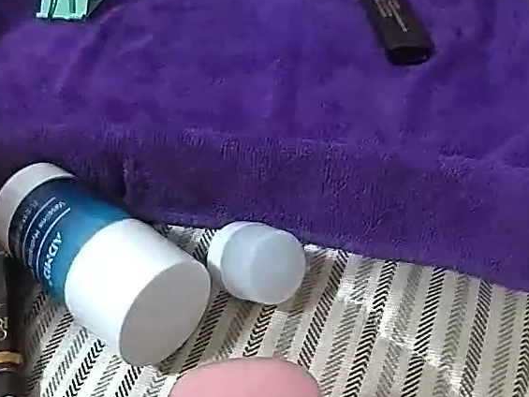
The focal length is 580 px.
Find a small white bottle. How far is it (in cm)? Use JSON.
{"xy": [130, 287], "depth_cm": 14.9}
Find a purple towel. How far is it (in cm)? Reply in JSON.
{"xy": [229, 84], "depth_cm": 24.7}
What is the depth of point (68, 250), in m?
0.160
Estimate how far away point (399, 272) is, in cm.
18.1
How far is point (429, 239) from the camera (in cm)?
17.2
